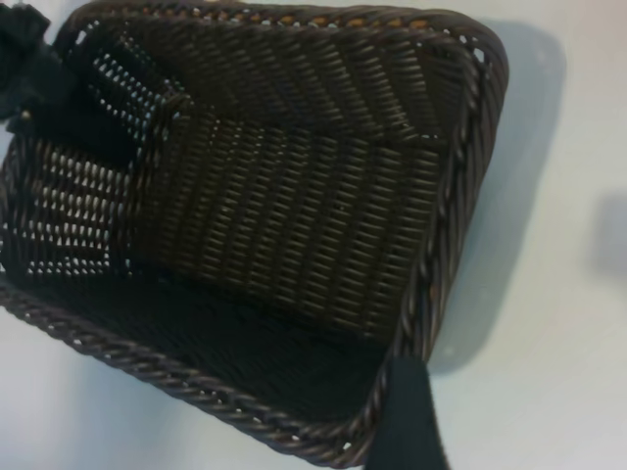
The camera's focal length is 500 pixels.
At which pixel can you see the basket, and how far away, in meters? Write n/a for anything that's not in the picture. (x=294, y=196), 0.215 m
